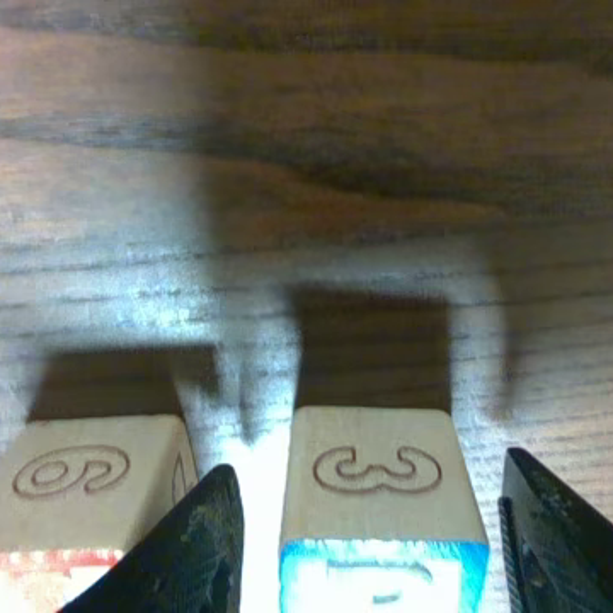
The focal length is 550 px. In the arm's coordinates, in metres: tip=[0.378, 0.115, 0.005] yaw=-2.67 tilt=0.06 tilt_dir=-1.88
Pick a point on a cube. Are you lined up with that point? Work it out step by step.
Cube: at (383, 538)
Spot straight below the gripper: (355, 506)
Error right in the image ~ 0.003 m
Error up in the image ~ 0.008 m (measured parallel to the ground, though from here the point appears below the landing spot)
Image right, in the arm's axes = (cos(yaw), sin(yaw)) = (cos(-2.67), sin(-2.67)) = (-0.891, -0.454)
Image up, in the arm's axes = (-sin(yaw), cos(yaw)) = (0.454, -0.891)
Move = error right * image right + error up * image up = 0.003 * (-0.891, -0.454) + 0.008 * (0.454, -0.891) = (0.001, -0.008) m
Target = tip + move = (0.378, 0.115) + (0.001, -0.008) = (0.379, 0.107) m
Distance to move = sqrt(0.001**2 + (-0.008)**2) = 0.008 m
Lined up (within 0.02 m)? 0.008 < 0.02, so yes
